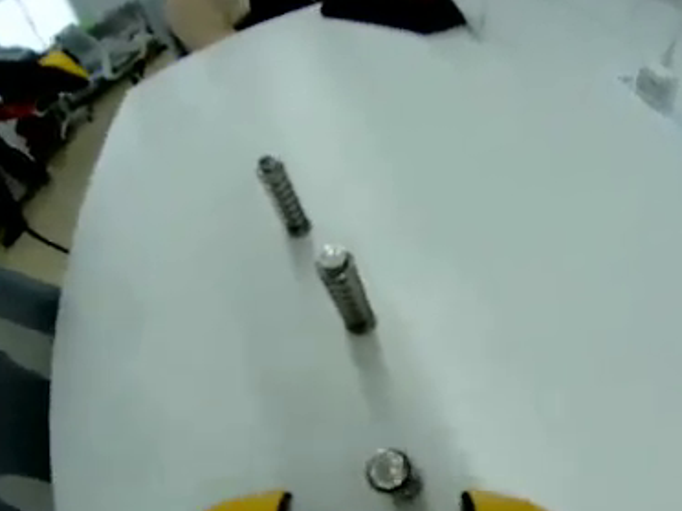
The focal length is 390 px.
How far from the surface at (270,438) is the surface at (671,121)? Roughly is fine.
Looks like 16 inches.

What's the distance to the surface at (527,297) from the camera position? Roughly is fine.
Around 7 inches.

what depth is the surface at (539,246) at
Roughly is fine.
It's about 8 inches away.

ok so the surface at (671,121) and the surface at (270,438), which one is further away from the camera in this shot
The surface at (671,121), I'd say.

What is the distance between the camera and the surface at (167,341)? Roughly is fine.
Maybe 9 inches.

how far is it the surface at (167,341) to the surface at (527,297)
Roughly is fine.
~8 inches

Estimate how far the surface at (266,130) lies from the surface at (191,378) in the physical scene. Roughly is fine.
9 inches or so.

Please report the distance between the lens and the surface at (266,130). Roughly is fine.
Its depth is about 13 inches.

